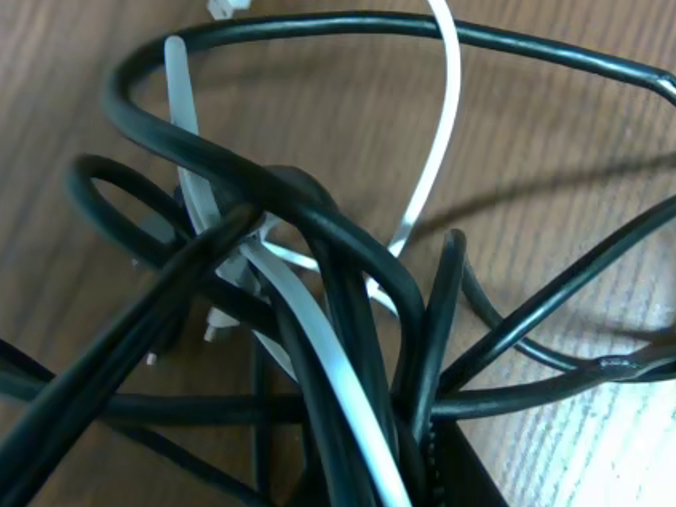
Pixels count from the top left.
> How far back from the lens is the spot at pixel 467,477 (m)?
0.069 m
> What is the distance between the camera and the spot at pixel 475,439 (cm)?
14.5 cm
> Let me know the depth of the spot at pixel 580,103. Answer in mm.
149 mm
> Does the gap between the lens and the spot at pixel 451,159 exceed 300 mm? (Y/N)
N
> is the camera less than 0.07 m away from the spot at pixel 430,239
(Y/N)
N
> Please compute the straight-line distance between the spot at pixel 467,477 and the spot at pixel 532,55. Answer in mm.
128 mm
